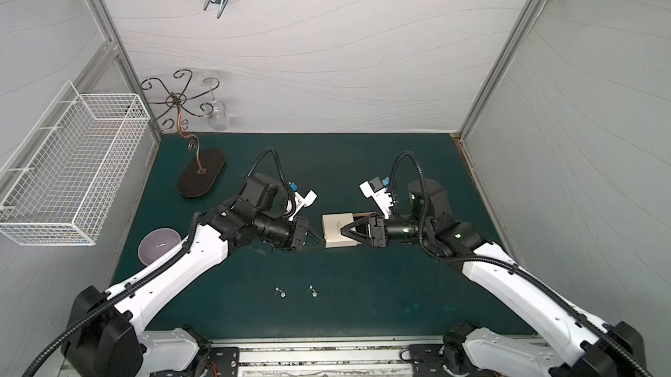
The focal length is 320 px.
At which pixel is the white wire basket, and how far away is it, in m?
(58, 188), 0.692 m
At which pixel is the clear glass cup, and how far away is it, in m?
(218, 118), 1.017 m
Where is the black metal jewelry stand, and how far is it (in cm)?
(193, 183), 107.3 cm
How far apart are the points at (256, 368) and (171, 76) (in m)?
0.808
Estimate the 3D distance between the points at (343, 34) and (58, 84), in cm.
75.4
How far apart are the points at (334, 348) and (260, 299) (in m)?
0.221
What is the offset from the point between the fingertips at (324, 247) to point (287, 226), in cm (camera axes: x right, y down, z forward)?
-8.2, -5.6, -5.0
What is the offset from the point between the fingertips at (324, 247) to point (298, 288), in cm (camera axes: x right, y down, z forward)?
-6.0, 14.8, 14.9
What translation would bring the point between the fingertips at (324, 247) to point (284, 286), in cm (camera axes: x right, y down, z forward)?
-9.8, 14.3, 15.0
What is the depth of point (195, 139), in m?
1.016
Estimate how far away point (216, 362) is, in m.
0.747
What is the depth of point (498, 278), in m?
0.500
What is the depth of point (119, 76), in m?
1.013
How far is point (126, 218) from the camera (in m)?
1.045
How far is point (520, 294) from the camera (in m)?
0.474
